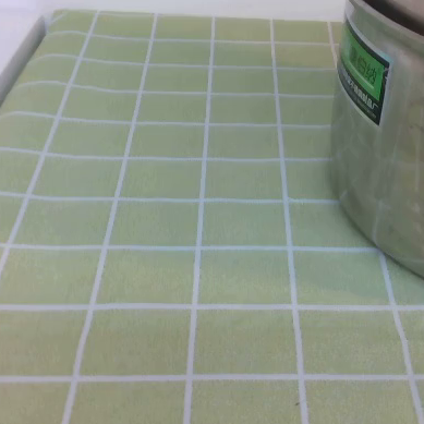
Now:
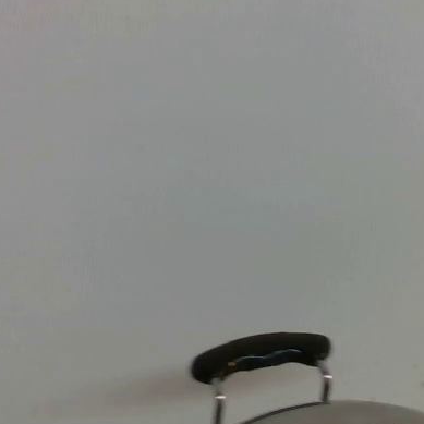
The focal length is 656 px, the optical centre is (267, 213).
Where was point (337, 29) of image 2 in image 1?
out of view
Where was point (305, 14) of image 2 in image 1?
out of view
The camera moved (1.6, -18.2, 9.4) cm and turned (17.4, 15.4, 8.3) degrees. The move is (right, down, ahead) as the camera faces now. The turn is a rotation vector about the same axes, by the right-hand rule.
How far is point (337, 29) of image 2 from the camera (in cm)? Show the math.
In image 1: out of view, so can't triangulate
Estimated depth ~ 36.4 cm
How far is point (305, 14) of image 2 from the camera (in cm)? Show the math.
In image 1: out of view, so can't triangulate
Estimated depth ~ 36.0 cm
